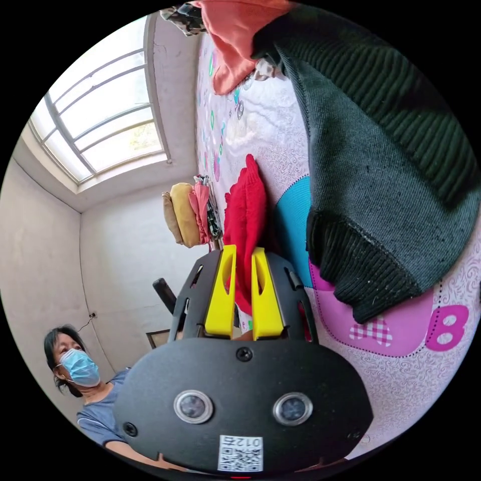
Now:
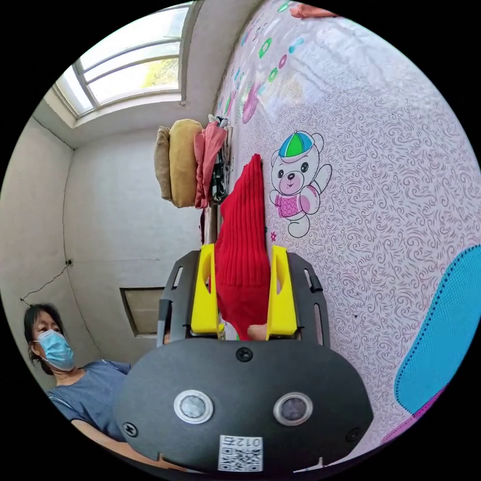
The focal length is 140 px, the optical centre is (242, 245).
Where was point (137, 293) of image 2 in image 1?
[163, 335]
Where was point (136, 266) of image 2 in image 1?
[158, 310]
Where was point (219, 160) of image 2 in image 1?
[209, 207]
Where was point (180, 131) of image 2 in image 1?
[178, 194]
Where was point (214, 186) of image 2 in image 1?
[210, 226]
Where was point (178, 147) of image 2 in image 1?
[179, 205]
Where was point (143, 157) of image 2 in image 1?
[147, 213]
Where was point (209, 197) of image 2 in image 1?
[209, 234]
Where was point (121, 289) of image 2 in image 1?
[148, 334]
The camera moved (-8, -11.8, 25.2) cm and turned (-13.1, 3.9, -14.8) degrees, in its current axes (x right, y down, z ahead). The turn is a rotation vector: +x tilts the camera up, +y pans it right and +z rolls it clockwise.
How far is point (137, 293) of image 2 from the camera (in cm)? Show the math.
Same point in image 1: (163, 335)
Lens distortion: too large to triangulate
Depth: about 217.8 cm
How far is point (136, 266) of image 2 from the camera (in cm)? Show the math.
Same point in image 1: (158, 310)
Lens distortion: too large to triangulate
Depth: about 213.0 cm
